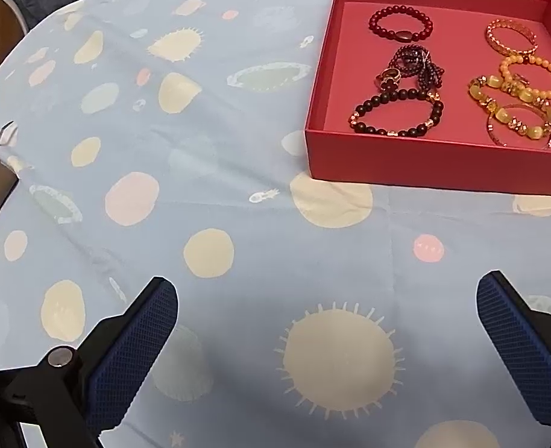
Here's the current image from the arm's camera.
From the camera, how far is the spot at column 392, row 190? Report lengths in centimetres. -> 23.6 centimetres
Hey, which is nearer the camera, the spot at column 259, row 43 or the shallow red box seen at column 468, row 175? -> the shallow red box seen at column 468, row 175
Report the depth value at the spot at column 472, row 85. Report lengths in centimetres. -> 25.8 centimetres
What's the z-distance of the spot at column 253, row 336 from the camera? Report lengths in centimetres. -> 21.0 centimetres
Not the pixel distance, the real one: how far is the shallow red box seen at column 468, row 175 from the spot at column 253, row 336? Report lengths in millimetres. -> 164 millimetres
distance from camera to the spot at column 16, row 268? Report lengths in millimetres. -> 259 millimetres
